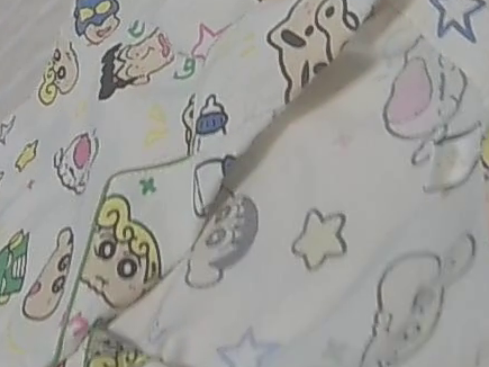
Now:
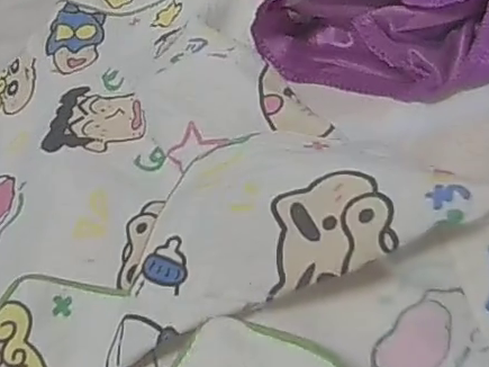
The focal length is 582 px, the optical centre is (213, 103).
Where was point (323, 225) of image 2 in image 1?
[305, 34]
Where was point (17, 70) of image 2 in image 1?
[60, 57]
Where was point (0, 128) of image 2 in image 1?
[63, 106]
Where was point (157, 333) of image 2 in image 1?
[221, 165]
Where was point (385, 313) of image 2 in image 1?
[382, 86]
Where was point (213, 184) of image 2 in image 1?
[225, 50]
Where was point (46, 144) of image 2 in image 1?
[102, 95]
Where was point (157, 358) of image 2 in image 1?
[231, 189]
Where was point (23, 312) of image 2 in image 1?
[120, 200]
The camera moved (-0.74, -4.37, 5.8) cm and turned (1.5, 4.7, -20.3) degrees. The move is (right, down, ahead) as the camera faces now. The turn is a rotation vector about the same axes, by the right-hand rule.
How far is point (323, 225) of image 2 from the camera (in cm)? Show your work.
Match in image 1: (305, 34)
Lens distortion: small
Without the rotation = (305, 34) rotated by (-1.5, -4.7, 20.3) degrees = (273, 77)
Shift in y = 77 - 225 = -148 px
Pixels from centre = 77 - 103 = -26 px
Depth = (focal length · move down - pixels from centre · move ahead) / shift = (582 · (-4.37) - (-26) · 5.8) / (-148) = (-2543.34 - (-150.8)) / (-148) = -2392.54 / (-148) = 16.2 cm
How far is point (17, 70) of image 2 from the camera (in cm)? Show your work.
Match in image 1: (60, 57)
Lens distortion: too large to triangulate
Depth by eye ≈ 33.8 cm
